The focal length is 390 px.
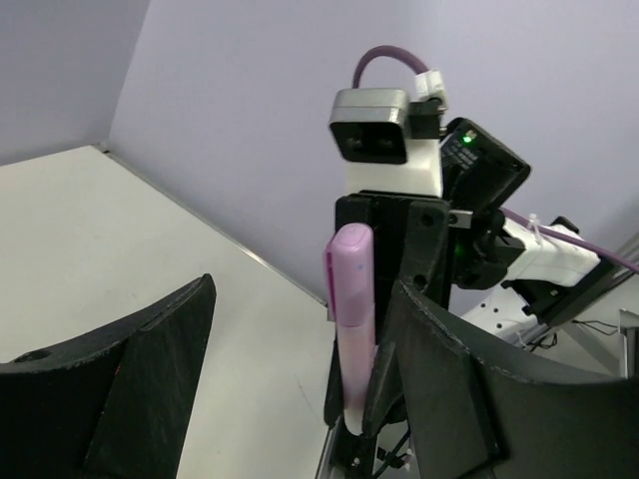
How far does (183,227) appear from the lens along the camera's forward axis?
800mm

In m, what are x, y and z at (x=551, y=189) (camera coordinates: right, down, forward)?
(0.437, -0.099, 0.725)

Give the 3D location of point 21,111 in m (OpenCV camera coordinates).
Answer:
(-0.486, -0.214, 0.633)

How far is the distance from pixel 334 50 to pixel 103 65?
0.440 metres

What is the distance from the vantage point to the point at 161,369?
100 mm

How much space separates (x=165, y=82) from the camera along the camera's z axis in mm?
803

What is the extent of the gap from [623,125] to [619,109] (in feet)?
0.095

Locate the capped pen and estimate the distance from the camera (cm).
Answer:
(351, 339), 18.2 cm

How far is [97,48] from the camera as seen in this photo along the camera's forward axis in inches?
27.41

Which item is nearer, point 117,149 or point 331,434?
point 331,434

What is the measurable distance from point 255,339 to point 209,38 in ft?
1.892

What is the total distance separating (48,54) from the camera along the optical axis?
0.613m

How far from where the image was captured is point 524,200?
2.456 ft

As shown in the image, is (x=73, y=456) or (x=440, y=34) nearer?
(x=73, y=456)

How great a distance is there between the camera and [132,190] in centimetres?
79.6

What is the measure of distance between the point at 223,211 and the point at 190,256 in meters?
0.180

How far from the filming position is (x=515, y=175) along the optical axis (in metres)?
0.269

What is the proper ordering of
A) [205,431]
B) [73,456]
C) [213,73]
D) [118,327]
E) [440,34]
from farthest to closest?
[213,73], [440,34], [205,431], [118,327], [73,456]
